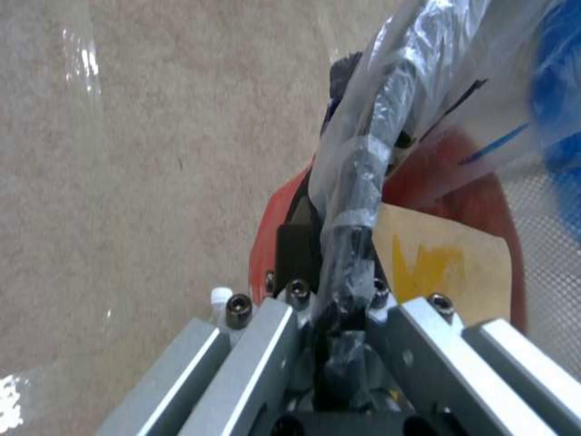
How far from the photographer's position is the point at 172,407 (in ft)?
0.213

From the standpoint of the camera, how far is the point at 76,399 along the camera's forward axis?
1.156ft

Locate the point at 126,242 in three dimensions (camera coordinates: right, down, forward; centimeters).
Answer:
(-23.2, 2.7, 41.9)

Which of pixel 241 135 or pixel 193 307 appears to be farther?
pixel 241 135

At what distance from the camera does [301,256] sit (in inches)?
4.34

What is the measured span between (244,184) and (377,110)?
0.448 metres

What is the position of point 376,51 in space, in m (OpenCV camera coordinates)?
(0.034, -0.049, 0.117)

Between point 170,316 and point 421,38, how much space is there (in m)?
0.415

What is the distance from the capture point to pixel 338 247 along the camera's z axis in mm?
90

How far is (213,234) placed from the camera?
48.3cm

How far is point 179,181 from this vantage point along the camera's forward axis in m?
0.478

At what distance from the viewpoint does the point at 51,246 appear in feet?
1.235

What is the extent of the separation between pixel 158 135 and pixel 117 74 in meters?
0.097

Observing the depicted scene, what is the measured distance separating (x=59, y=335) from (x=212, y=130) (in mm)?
318

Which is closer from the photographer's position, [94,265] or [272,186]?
[94,265]

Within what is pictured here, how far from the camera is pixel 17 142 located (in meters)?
0.386

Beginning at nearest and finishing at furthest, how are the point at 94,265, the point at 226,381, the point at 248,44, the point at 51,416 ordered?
1. the point at 226,381
2. the point at 51,416
3. the point at 94,265
4. the point at 248,44

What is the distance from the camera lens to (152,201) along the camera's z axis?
0.450 metres

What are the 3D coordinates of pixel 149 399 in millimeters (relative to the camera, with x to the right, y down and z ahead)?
(-31, 30, 64)

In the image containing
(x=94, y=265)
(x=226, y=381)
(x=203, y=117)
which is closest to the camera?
(x=226, y=381)

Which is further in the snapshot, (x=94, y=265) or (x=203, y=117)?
(x=203, y=117)

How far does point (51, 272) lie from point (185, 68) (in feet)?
1.069

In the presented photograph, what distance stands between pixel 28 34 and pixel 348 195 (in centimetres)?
55.1
